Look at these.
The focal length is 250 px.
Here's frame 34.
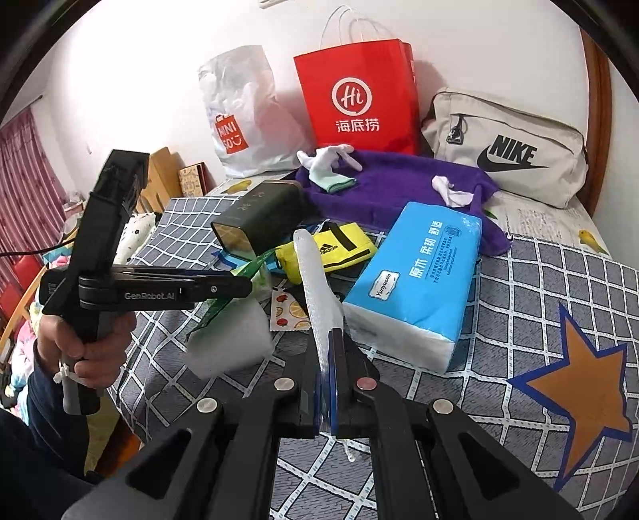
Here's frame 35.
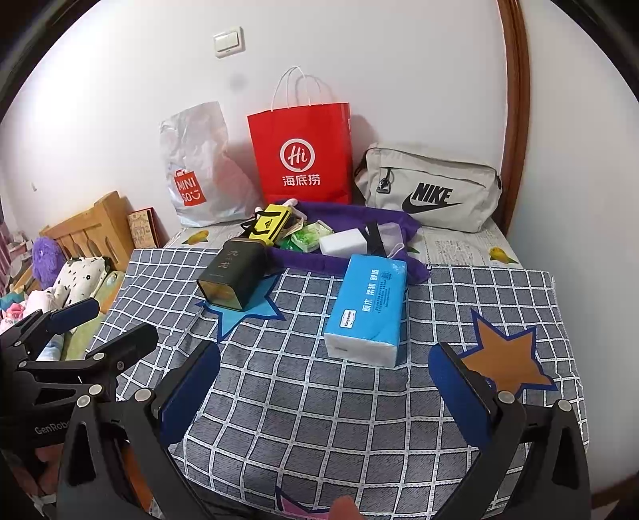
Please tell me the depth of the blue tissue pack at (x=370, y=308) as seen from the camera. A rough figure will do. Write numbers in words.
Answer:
Twelve inches.
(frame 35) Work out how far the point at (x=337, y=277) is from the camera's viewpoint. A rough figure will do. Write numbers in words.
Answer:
Seventeen inches.
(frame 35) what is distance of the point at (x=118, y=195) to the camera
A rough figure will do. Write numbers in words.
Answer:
Twenty-nine inches.
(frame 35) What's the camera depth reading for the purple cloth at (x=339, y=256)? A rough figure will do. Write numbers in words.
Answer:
Eighteen inches.
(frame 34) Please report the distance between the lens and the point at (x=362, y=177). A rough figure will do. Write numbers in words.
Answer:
Seventeen inches.
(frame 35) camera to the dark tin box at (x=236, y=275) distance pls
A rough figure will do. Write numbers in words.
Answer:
Fourteen inches.
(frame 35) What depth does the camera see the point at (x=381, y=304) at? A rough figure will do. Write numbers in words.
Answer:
Twelve inches.
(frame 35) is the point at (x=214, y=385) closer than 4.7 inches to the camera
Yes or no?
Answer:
No.
